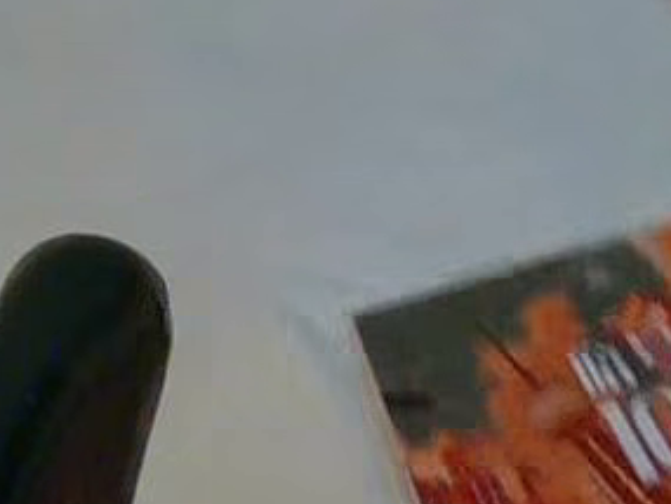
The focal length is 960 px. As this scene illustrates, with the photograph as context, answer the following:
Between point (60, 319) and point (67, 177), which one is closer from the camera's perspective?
point (60, 319)

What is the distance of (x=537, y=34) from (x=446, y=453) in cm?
22.5

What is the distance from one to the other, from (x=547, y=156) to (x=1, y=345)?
296 mm

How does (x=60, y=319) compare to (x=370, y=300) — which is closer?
(x=60, y=319)

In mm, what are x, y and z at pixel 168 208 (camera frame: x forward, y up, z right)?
(353, 16, -60)

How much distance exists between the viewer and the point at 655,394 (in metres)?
0.266

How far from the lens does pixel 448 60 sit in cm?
40.9

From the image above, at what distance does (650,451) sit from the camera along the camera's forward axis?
25.4 centimetres

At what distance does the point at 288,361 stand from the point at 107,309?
0.677ft

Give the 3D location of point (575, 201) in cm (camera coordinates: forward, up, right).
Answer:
(33.3, 1.8, 8.4)

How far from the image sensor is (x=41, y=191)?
36.7 cm

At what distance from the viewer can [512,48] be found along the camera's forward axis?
0.412 metres

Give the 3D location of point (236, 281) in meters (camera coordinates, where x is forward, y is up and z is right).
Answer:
(0.321, -0.010, -0.032)

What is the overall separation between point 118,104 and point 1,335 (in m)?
0.337

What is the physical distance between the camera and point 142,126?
15.51 inches

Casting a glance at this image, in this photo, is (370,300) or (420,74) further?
(420,74)

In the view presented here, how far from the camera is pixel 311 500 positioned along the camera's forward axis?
25.6cm

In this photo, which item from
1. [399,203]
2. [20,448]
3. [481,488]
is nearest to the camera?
[20,448]

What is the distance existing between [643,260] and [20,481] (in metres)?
0.266

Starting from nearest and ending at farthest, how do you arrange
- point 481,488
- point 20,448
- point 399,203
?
point 20,448 → point 481,488 → point 399,203

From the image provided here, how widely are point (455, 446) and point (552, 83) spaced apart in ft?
0.606

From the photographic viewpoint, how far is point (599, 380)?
272 mm

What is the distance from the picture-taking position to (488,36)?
16.54 inches
